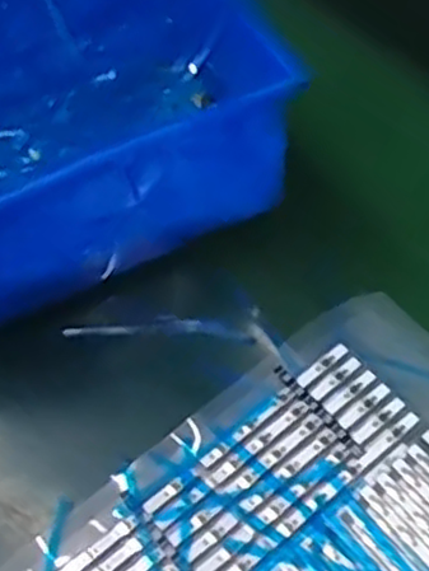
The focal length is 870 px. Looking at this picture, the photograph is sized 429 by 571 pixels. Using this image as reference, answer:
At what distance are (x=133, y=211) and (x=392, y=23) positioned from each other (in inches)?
6.77

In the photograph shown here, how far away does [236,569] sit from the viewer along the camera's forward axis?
25.8 cm

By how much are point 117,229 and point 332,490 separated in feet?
0.357

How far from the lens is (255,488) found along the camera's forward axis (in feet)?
0.886

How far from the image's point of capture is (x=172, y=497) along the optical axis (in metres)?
0.271

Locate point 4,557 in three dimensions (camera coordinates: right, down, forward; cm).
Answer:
(-6.4, 8.4, 26.9)

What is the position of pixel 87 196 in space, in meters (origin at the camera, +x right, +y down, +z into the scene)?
(-0.039, -0.027, 0.268)

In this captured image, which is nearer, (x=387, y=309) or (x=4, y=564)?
(x=4, y=564)

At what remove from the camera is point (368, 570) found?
9.95 inches

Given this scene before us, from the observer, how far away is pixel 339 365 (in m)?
0.285

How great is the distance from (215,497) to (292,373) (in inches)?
1.88

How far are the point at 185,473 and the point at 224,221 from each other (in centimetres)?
9.4

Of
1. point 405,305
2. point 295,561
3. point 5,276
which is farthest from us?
point 405,305

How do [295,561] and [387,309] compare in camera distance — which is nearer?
[295,561]

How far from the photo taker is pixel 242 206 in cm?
31.6

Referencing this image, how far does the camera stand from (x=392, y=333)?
0.984ft

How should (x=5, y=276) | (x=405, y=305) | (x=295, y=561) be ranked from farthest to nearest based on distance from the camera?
1. (x=405, y=305)
2. (x=5, y=276)
3. (x=295, y=561)

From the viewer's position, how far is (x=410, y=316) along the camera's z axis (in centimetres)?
31.3

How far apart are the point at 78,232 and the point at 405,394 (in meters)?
0.117

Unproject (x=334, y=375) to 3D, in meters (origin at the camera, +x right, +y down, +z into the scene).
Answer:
(0.039, 0.030, 0.284)

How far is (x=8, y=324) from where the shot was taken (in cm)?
30.4

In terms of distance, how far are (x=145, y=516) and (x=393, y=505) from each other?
0.248 feet
